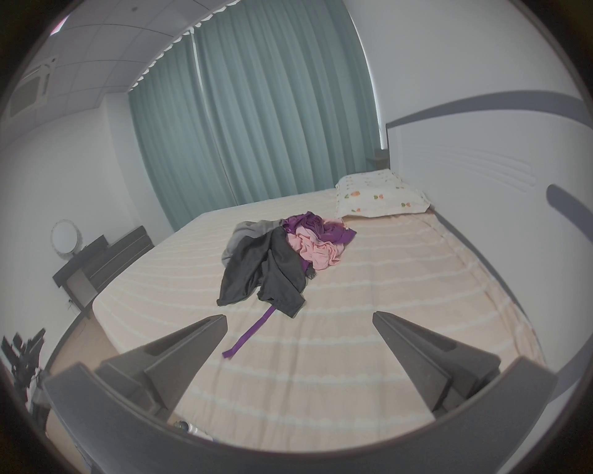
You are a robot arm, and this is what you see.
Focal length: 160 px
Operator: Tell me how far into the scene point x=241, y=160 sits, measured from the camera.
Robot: Its depth is about 165.9 centimetres.
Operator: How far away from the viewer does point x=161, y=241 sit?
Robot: Around 227.8 centimetres.
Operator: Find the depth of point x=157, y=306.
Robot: 47.3 centimetres, roughly.
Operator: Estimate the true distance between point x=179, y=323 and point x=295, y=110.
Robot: Roughly 176.1 centimetres in a straight line.
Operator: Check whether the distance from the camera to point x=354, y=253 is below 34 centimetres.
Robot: no
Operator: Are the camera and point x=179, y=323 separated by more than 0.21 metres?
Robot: yes
